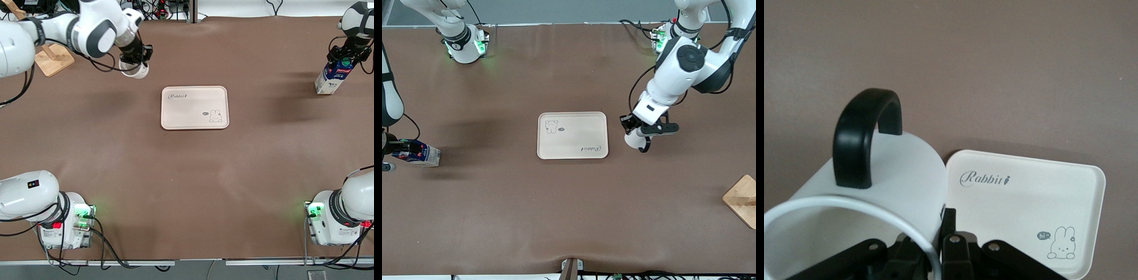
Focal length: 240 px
[request] Where along the depth axis is the black handle near (x=868, y=174), counting from the camera, in millimeters? Format: JSON
[reply] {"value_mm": 107}
[request] Guess how far the spot at pixel (x=976, y=268) is from the lens. In millimeters, please. Format: JSON
[reply] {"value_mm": 108}
[request] How far is the black handle near (x=868, y=174) to the spot at pixel (x=976, y=268), in millimeters? Format: JSON
[reply] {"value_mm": 66}
